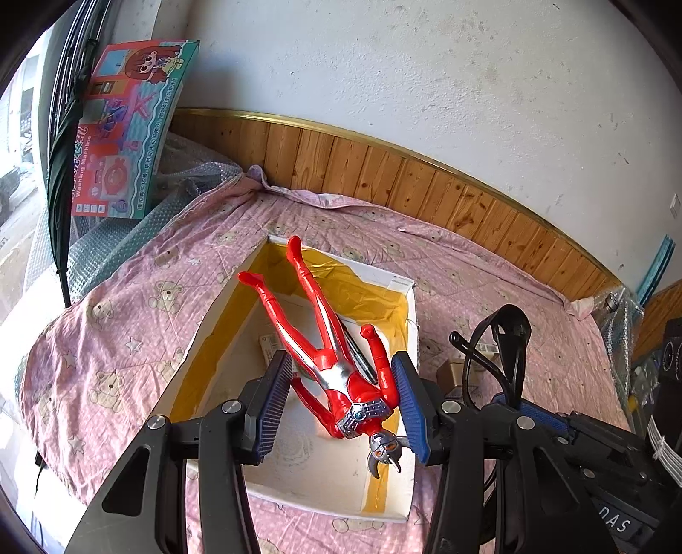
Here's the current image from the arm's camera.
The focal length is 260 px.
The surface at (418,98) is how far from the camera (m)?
0.49
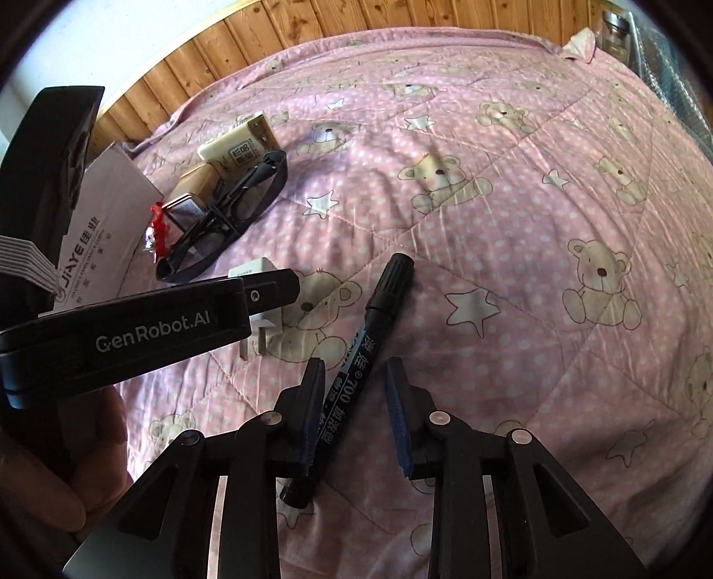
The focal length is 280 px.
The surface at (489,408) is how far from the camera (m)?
0.10
